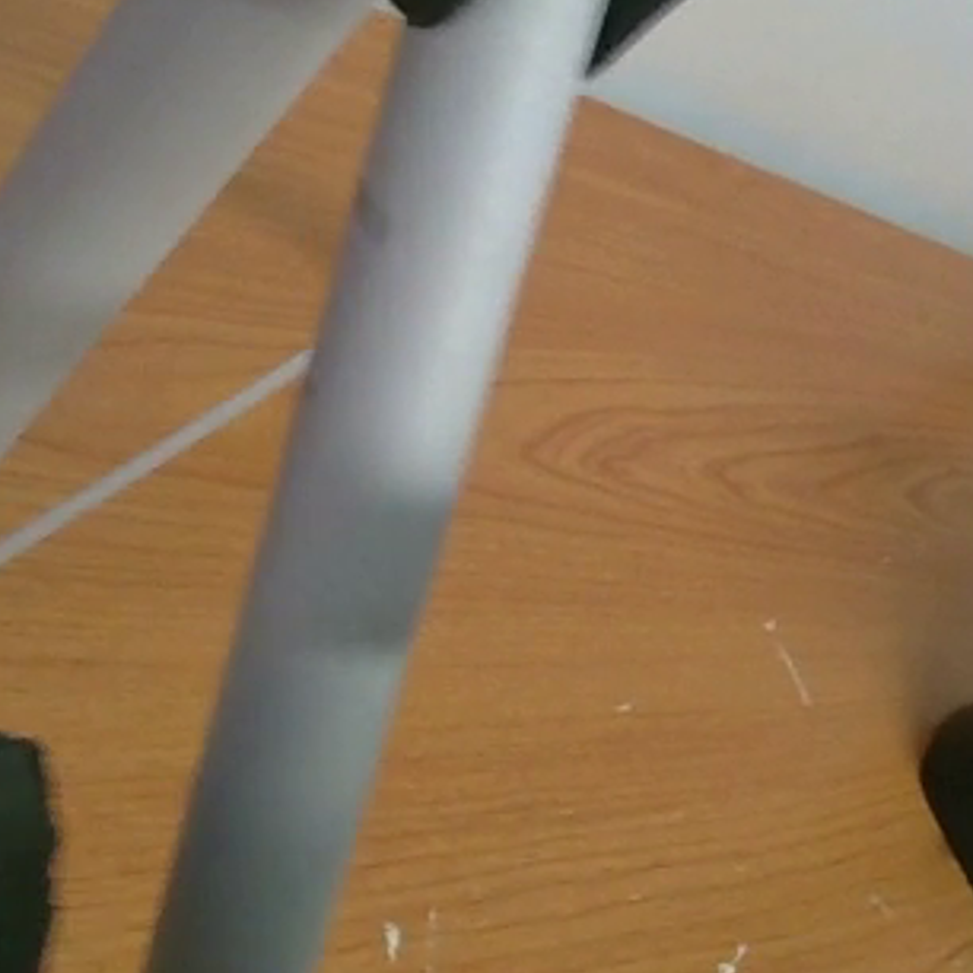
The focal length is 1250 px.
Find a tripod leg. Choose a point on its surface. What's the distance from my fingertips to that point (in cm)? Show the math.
Where the fingertips would meet: pixel (567, 808), depth ≈ 9.5 cm
Tripod leg: pixel (465, 157), depth ≈ 8.5 cm
Ahead = object depth − fingertip depth = 8.5 − 9.5 = -1.0 cm
Right of the fingertips ≈ -0.7 cm
Down from the fingertips ≈ -4.8 cm
Total distance = √(ahead² + right² + down²) = √((-1.0)² + (-0.7)² + (-4.8)²) = 5.0 cm
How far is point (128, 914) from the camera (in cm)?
26.0
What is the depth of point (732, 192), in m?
0.62
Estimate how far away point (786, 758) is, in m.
0.43
